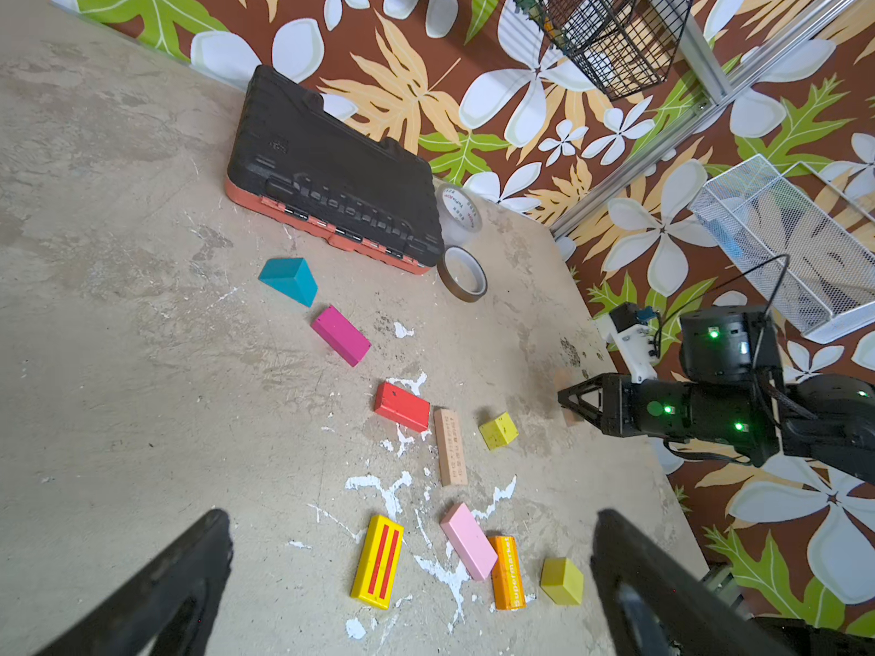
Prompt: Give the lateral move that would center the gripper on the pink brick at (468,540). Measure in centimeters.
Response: right: 5.8 cm

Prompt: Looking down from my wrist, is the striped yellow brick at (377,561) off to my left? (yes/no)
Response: yes

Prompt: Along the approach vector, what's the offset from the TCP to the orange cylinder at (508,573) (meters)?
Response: 0.161 m

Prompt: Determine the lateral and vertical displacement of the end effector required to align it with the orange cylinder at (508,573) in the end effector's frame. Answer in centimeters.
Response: right: 9.9 cm, down: 28.4 cm

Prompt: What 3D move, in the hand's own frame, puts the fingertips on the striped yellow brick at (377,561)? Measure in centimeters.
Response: left: 2.5 cm, down: 20.6 cm, forward: 12.5 cm

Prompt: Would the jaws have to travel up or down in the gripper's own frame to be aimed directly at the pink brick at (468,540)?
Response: down

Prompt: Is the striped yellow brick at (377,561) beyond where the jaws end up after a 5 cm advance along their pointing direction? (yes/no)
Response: yes

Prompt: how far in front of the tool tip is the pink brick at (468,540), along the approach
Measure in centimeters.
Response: 17.0 cm

